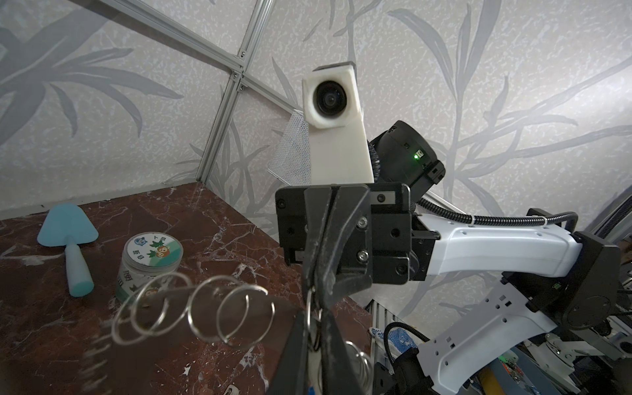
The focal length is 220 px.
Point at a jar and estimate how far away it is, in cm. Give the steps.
Pixel: (152, 251)
Edges: (129, 239), (153, 278)
Span in pixels = √((153 − 129)² + (278 − 239)²) = 46 px
True span ≈ 7.3 cm
Depth = focal length × true span / span in pixels = 220 × 7.3 / 46 = 34.9 cm
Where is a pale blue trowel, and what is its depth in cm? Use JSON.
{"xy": [66, 229], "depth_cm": 40.1}
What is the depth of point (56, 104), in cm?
39.5
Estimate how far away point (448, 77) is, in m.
0.57
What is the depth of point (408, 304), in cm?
70.9
